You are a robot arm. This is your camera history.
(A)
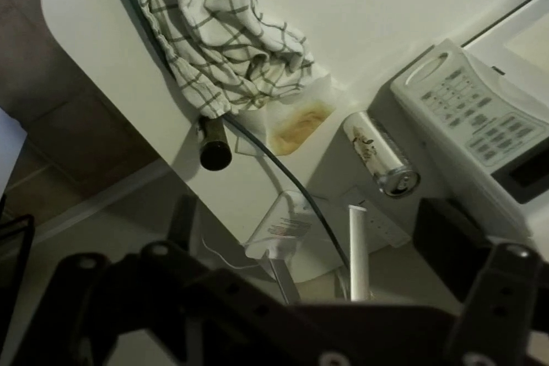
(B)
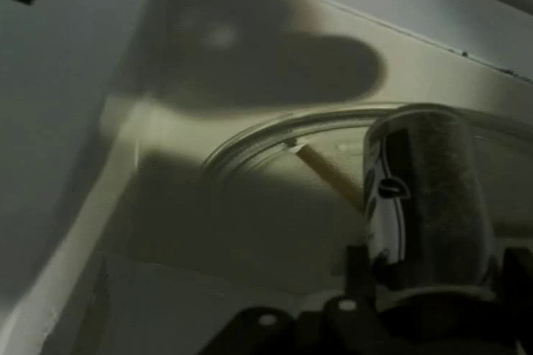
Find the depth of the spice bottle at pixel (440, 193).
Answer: 171 mm
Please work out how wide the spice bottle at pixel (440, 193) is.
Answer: 40 mm
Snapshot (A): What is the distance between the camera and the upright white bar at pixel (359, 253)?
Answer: 597 mm
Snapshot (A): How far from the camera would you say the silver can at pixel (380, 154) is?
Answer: 578 mm
